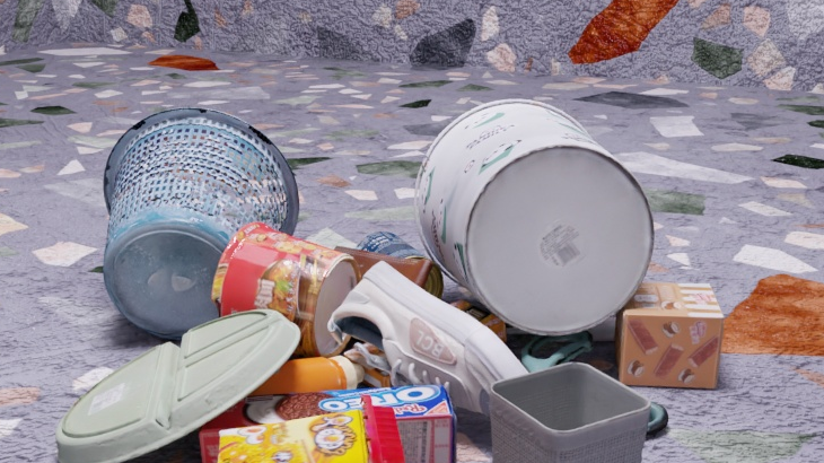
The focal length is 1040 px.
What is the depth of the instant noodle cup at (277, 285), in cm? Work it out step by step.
Opposite edges: (211, 294), (342, 341)
Physical size ≈ 14.0 cm
Size in the image = √((342 − 211)² + (341 − 294)²) = 139 px
Depth = focal length × physical size / size in the image = 1040 × 14.0 / 139 = 104.7 cm
